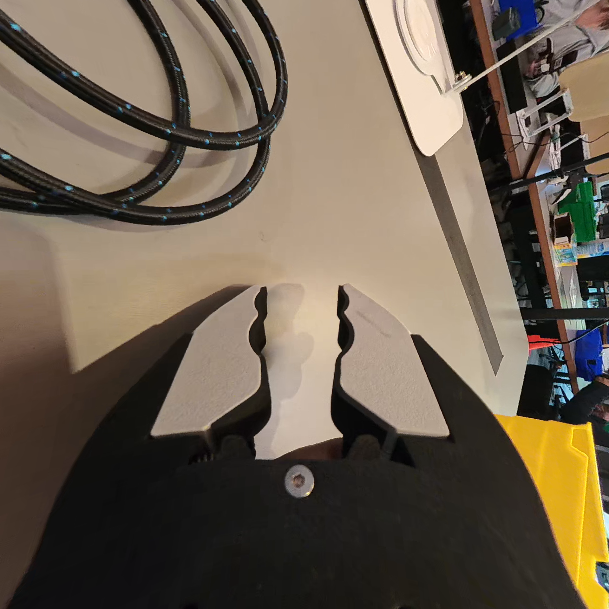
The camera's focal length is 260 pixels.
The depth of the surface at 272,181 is 16 centimetres.
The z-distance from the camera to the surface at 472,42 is 109 centimetres.
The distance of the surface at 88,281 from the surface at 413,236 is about 26 centimetres.
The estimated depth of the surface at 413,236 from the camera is 26 centimetres.
